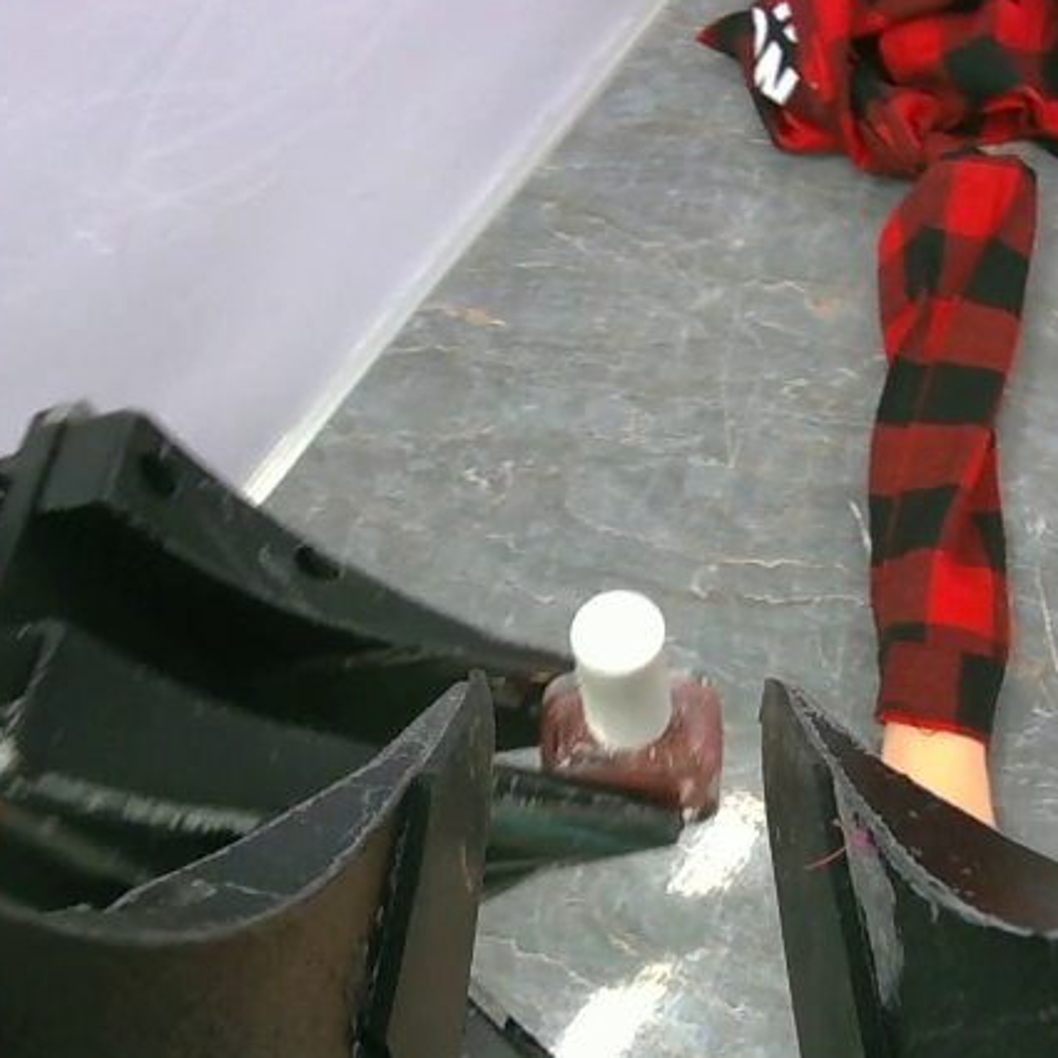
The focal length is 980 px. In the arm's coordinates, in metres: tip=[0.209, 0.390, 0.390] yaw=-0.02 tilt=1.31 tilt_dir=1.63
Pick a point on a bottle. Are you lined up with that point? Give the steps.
Bottle: pixel (631, 728)
Spot straight below the gripper: (691, 764)
Gap right in the picture ≈ -0.007 m
Gap up in the picture ≈ 0.004 m
Picture right, in the arm's axes = (cos(yaw), sin(yaw)) = (cos(-0.02), sin(-0.02)) = (1.000, -0.020)
Picture up, in the arm's axes = (-sin(yaw), cos(yaw)) = (0.020, 1.000)
Move = gap right × picture right + gap up × picture up = -0.007 × (1.000, -0.020) + 0.004 × (0.020, 1.000) = (-0.007, 0.004) m
Goal = tip + move = (0.209, 0.390) + (-0.007, 0.004) = (0.202, 0.394) m
Length of the move = √((-0.007)² + 0.004²) = 0.008 m
Lined up (within 0.02 m)? 0.008 < 0.02, so yes
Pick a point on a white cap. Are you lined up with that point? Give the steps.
White cap: pixel (621, 628)
Spot straight below the gripper: (691, 764)
Gap right in the picture ≈ -0.001 m
Gap up in the picture ≈ 0.014 m
Picture right, in the arm's axes = (cos(yaw), sin(yaw)) = (cos(-0.02), sin(-0.02)) = (1.000, -0.020)
Picture up, in the arm's axes = (-sin(yaw), cos(yaw)) = (0.020, 1.000)
Move = gap right × picture right + gap up × picture up = -0.001 × (1.000, -0.020) + 0.014 × (0.020, 1.000) = (-0.001, 0.014) m
Goal = tip + move = (0.209, 0.390) + (-0.001, 0.014) = (0.208, 0.404) m
Length of the move = √((-0.001)² + 0.014²) = 0.014 m
Lined up (within 0.02 m)? 0.014 < 0.02, so yes
